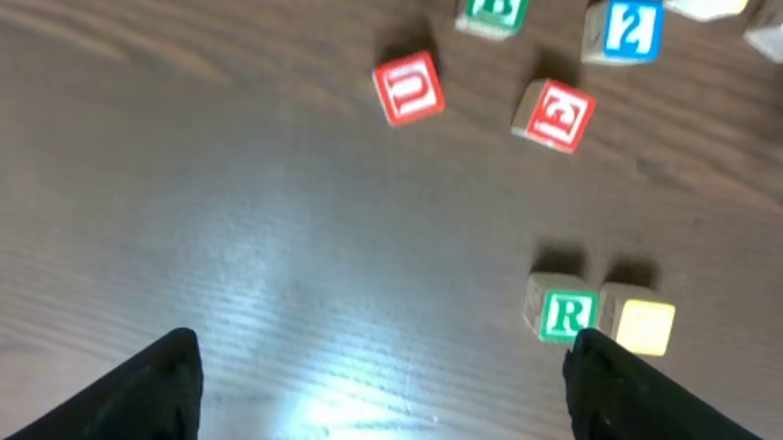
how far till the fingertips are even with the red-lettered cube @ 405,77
The red-lettered cube @ 405,77 is 20 centimeters ahead.
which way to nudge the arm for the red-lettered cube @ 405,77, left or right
Right for the red-lettered cube @ 405,77.
